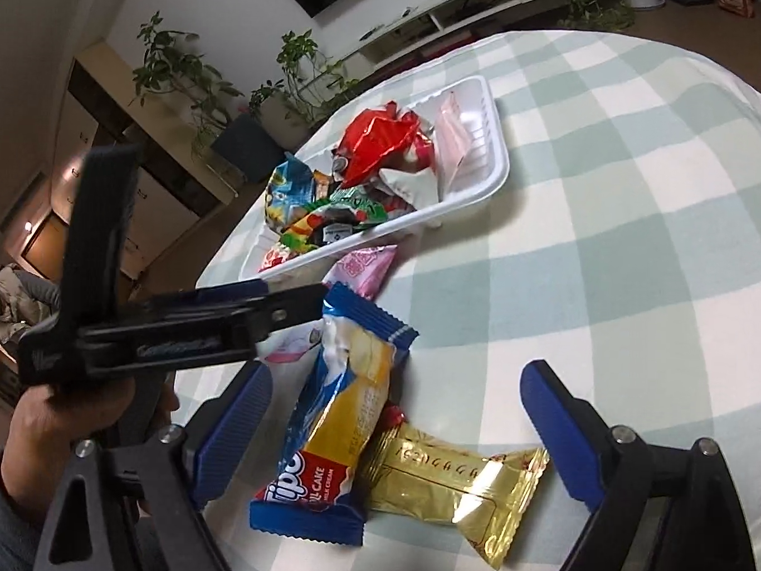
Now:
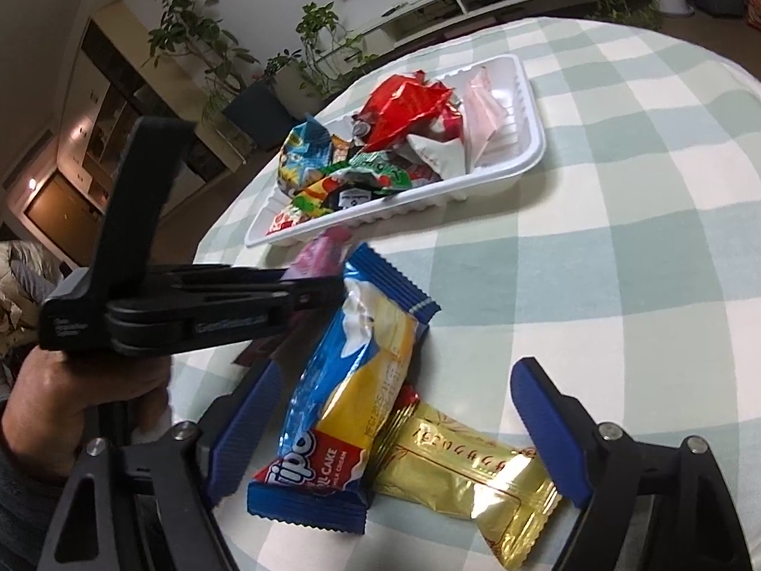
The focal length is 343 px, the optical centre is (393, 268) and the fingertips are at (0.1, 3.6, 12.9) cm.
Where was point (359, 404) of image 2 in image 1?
[341, 426]
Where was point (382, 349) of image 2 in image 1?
[359, 375]
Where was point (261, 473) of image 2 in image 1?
[260, 493]
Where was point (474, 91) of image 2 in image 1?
[444, 117]
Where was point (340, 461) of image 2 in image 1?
[328, 478]
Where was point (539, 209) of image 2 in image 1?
[509, 229]
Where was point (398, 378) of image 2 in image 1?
[377, 401]
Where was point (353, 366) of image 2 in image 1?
[334, 392]
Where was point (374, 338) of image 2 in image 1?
[350, 367]
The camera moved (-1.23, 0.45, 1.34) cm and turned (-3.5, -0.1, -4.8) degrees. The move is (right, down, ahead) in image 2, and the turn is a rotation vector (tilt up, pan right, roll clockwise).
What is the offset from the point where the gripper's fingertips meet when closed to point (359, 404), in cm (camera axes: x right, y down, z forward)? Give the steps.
In image 1: (341, 426)
Lens distortion: too large to triangulate
Depth ≈ 12.7 cm
Right of the camera ≈ -1.4 cm
Down from the camera ≈ 5.4 cm
From the fingertips = (right, down, depth) − fingertips = (-1.4, 5.4, 12.7) − (0.1, 3.6, 12.9) = (-1.5, 1.8, -0.2) cm
If I closed now, would that point be between the fingertips? maybe
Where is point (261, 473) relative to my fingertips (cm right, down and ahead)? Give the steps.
In image 1: (260, 493)
Lens distortion: too large to triangulate
Depth ≈ 11.0 cm
Right of the camera ≈ -5.2 cm
Down from the camera ≈ 8.1 cm
From the fingertips = (right, down, depth) − fingertips = (-5.2, 8.1, 11.0) − (0.1, 3.6, 12.9) = (-5.3, 4.5, -1.9) cm
If I closed now, would that point be between the fingertips? no
